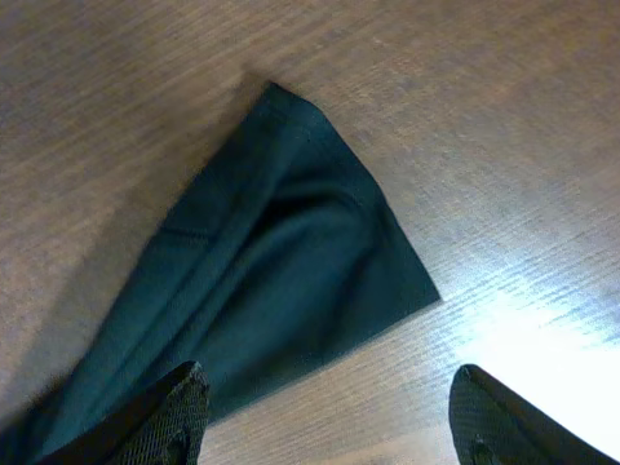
From the camera's point of view, which is nearer: the spot at x=491, y=420 or the spot at x=531, y=178? Answer in a sentence.
Answer:
Of the spot at x=491, y=420 and the spot at x=531, y=178, the one in front from the camera's view is the spot at x=491, y=420.
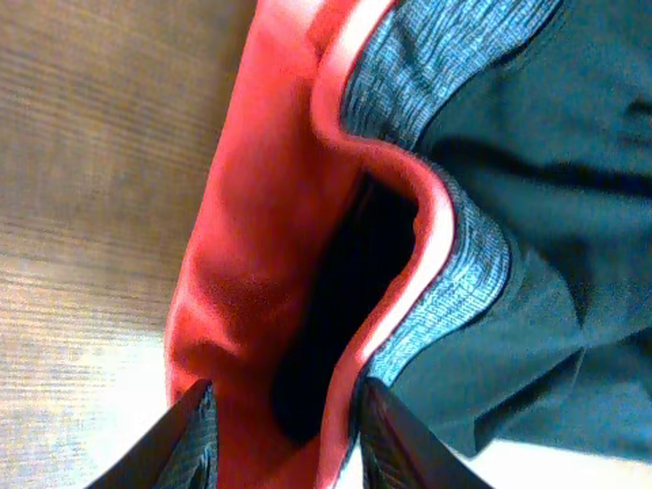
From the camera's point of view, which is nearer: the spot at x=436, y=181 or the spot at x=448, y=158? Answer in a sentence.
Answer:
Of the spot at x=436, y=181 and the spot at x=448, y=158, the one in front from the camera's view is the spot at x=436, y=181.
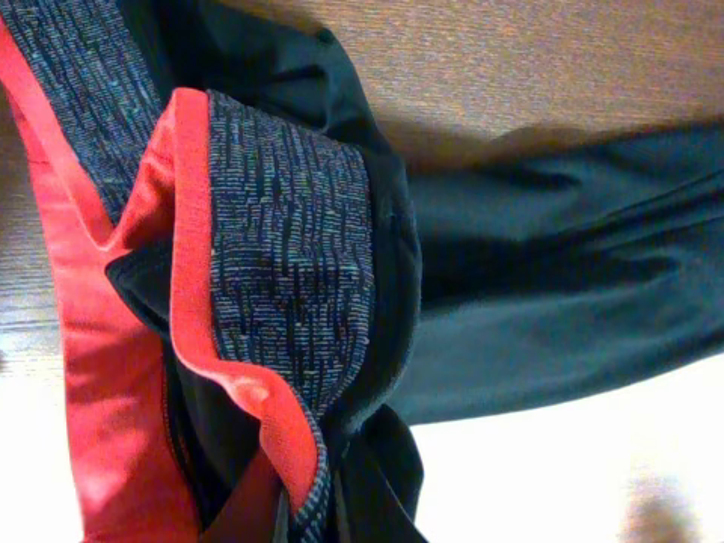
From the camera's point of view, which is nearer: the spot at x=263, y=41 or the spot at x=595, y=180? Answer in a sentence.
Answer:
Of the spot at x=263, y=41 and the spot at x=595, y=180, the one in front from the camera's view is the spot at x=263, y=41.
